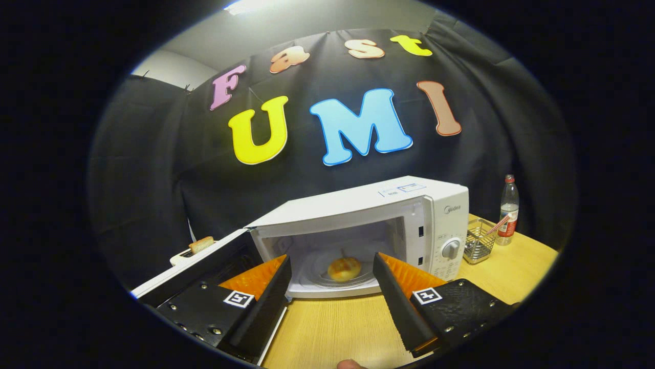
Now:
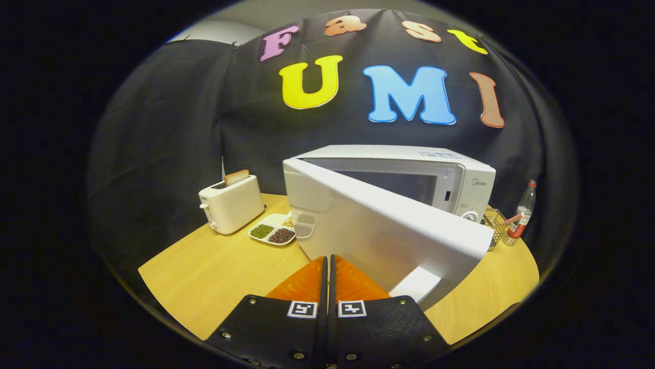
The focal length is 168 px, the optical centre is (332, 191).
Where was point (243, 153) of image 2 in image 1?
[206, 216]
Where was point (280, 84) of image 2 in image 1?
[231, 137]
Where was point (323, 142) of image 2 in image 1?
[282, 197]
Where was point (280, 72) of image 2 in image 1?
[229, 122]
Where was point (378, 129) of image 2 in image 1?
[335, 173]
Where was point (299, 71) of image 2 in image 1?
[247, 120]
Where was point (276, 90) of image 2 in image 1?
[228, 145]
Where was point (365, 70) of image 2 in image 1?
[312, 109]
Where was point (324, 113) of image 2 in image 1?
[278, 164]
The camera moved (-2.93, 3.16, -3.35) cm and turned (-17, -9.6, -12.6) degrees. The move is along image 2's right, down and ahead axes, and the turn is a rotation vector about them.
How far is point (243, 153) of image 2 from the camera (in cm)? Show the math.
Match in image 1: (206, 216)
Lens distortion: too large to triangulate
Depth ~ 78.7 cm
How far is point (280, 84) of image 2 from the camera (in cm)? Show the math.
Match in image 1: (231, 137)
Lens distortion: too large to triangulate
Depth ~ 61.5 cm
